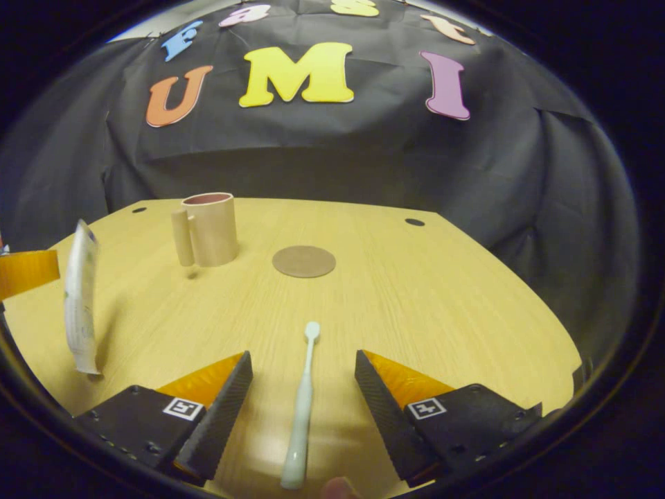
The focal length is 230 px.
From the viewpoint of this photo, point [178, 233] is 0.212 m away.
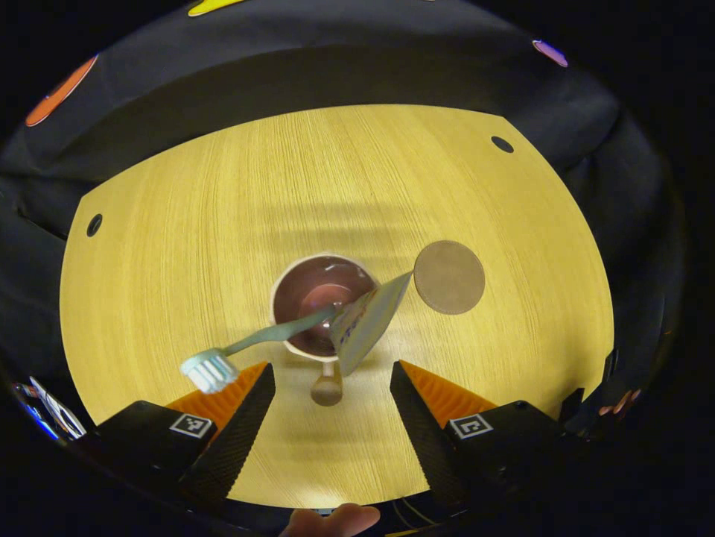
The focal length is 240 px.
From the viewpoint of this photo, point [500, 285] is 0.280 m away.
